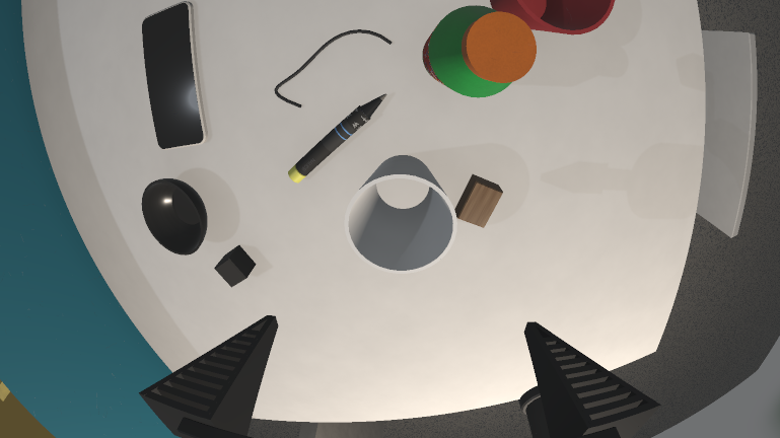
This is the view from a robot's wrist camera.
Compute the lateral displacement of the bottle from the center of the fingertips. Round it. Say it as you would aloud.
right three centimetres

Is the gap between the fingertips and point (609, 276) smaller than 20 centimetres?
no

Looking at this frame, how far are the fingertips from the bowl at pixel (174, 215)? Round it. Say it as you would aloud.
thirty-five centimetres

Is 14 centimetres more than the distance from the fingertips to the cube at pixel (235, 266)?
no

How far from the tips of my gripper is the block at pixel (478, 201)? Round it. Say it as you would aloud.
nineteen centimetres

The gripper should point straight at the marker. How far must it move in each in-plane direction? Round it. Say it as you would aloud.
left six centimetres and up four centimetres

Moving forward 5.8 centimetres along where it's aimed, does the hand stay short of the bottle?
no

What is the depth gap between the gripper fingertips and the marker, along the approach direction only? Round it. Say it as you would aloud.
eighteen centimetres

